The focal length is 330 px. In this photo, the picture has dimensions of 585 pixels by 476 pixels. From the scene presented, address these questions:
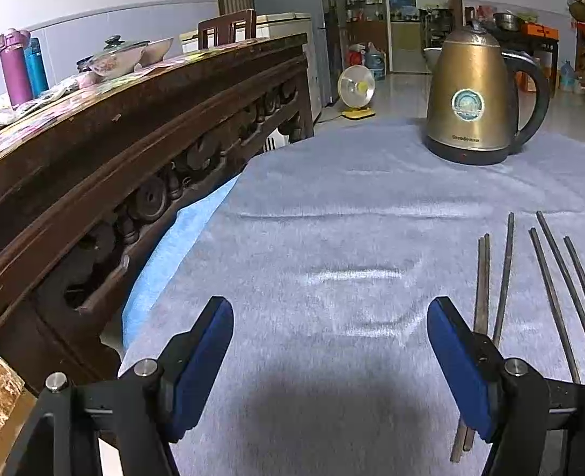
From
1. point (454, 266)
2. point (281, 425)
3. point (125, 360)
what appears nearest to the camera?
point (281, 425)

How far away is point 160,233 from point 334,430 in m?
0.33

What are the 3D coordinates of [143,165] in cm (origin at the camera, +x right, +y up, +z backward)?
(-18.6, 8.5, -37.1)

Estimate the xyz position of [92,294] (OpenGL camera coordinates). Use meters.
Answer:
(-0.228, -0.066, -0.321)

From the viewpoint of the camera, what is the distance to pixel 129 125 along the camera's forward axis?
0.34m

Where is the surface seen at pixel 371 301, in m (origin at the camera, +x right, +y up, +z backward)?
(0.071, -0.058, -0.293)

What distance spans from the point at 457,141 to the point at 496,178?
0.09m

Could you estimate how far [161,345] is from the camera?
27.9 cm

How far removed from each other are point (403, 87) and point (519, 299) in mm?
3620

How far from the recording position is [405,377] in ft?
0.74

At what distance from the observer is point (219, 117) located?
51.7cm

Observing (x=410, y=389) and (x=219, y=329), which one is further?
(x=410, y=389)

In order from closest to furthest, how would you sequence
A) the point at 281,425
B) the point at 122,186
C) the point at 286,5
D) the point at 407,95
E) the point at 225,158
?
the point at 281,425
the point at 122,186
the point at 225,158
the point at 286,5
the point at 407,95

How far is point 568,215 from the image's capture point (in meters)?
0.33

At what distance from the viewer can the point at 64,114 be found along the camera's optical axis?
0.27 meters

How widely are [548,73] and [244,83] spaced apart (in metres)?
4.24

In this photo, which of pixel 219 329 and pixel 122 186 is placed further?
pixel 122 186

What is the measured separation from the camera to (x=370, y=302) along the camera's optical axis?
29.2cm

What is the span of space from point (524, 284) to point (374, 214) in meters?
0.20

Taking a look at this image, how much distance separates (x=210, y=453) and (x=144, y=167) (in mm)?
321

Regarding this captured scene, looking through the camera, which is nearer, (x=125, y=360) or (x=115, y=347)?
(x=125, y=360)

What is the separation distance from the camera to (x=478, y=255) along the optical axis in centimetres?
31.0

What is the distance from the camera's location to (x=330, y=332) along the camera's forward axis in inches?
10.77
